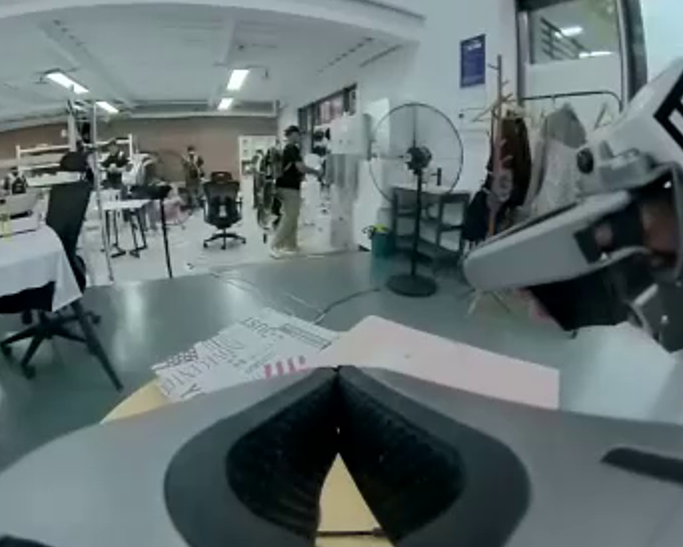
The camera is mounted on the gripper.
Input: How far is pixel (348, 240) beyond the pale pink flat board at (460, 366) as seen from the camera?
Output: Pixel (348, 240) is farther by 3.37 m.
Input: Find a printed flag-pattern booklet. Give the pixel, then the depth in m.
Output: (230, 354), 0.46 m
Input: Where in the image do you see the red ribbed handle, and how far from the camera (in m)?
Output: I can't find the red ribbed handle in this picture.
